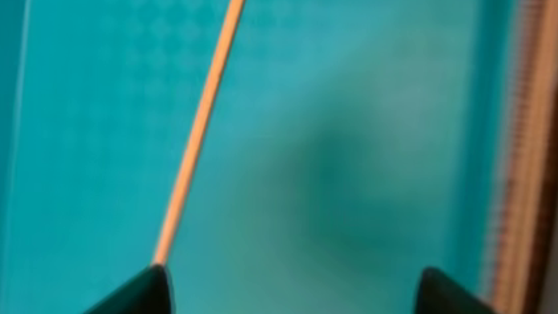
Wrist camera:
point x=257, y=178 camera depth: 10 in
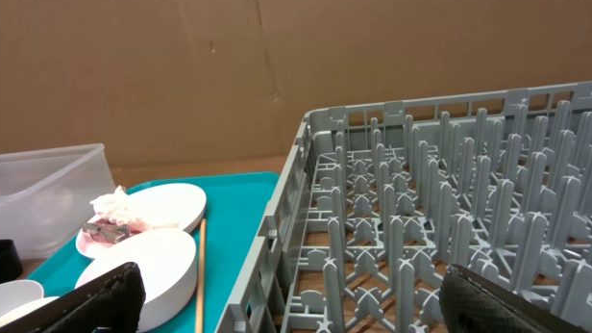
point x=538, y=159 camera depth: 13 in
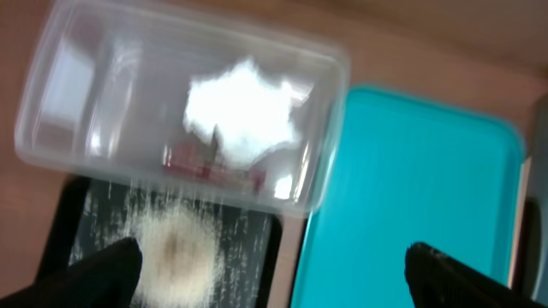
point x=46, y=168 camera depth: 14 in
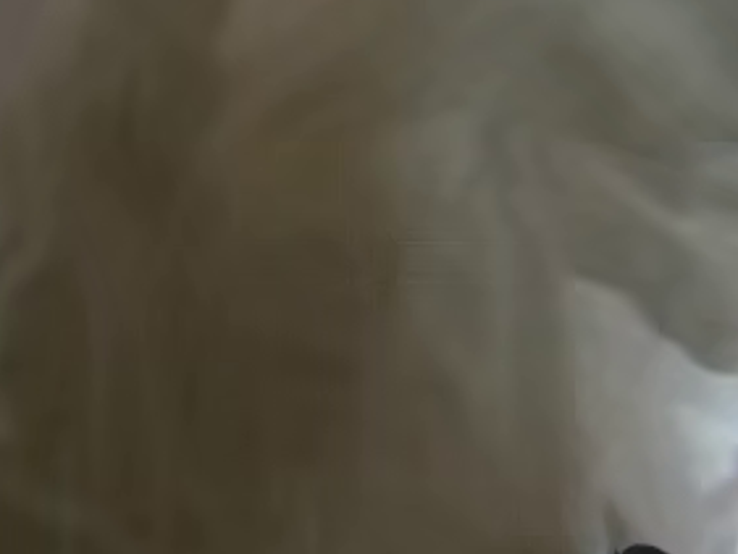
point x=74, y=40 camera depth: 3 in
